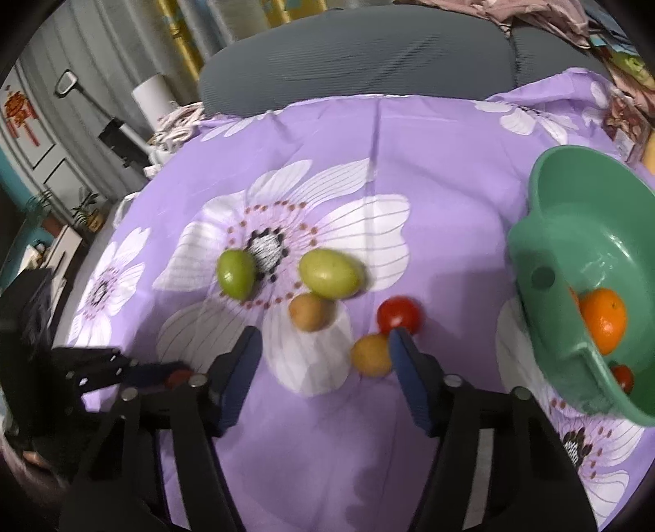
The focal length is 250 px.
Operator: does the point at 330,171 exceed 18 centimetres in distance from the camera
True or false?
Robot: True.
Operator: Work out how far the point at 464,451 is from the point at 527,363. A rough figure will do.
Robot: 8 centimetres.
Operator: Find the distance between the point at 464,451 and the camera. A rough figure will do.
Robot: 4 centimetres.
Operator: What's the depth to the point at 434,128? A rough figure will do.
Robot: 27 centimetres.
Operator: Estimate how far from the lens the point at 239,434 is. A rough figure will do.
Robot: 14 centimetres.
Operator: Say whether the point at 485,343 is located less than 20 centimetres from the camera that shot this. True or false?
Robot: True.
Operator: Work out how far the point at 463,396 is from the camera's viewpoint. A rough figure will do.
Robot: 6 centimetres.
